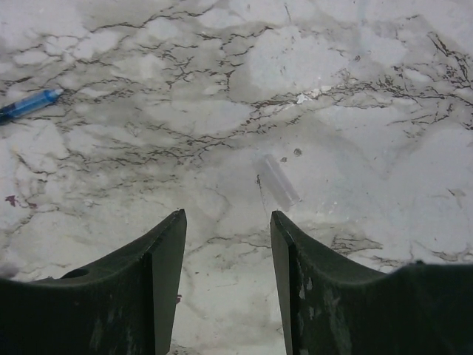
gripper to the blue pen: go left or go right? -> Left, that's it.
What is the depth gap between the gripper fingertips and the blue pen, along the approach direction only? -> 9.0cm or so.
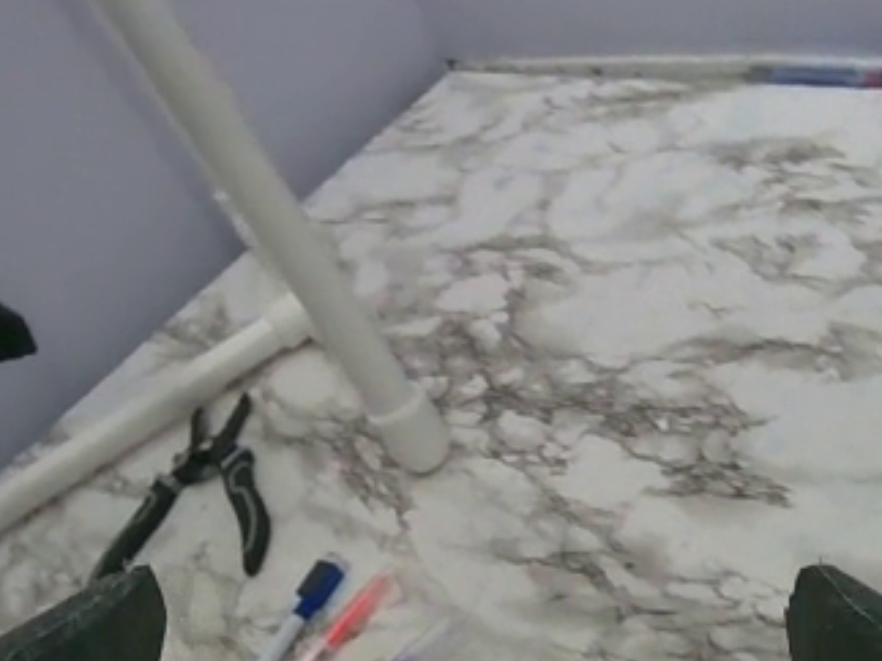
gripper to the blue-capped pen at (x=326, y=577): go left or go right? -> Left, that's it.
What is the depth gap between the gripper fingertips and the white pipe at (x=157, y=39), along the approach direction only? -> 31.9cm or so.
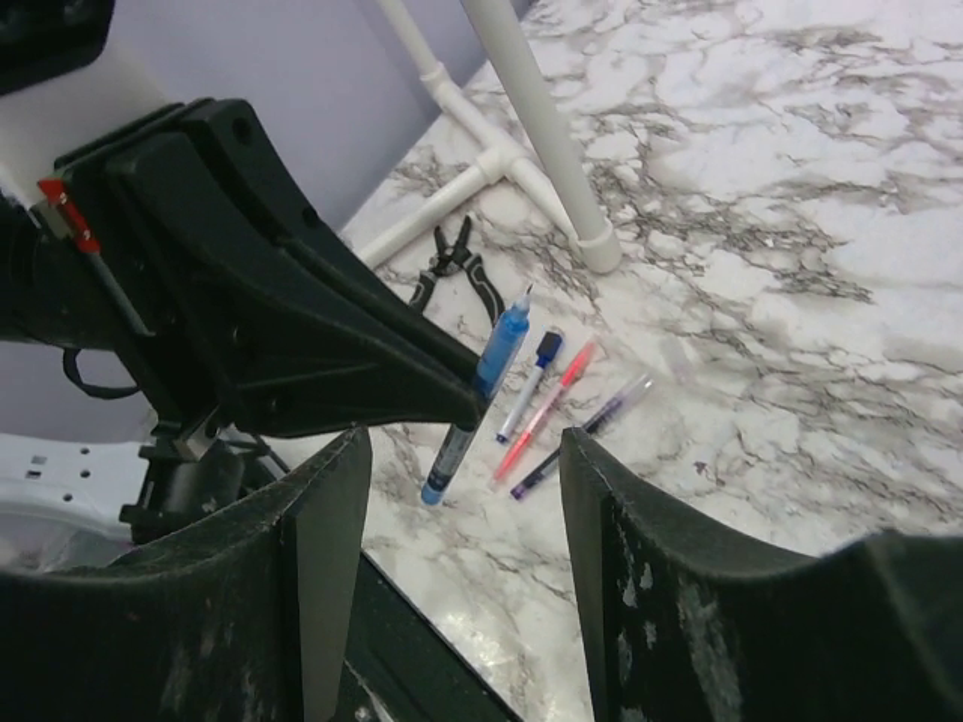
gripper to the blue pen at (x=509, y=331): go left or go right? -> Right, that's it.
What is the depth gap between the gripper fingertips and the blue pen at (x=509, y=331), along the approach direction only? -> 3.6cm or so.
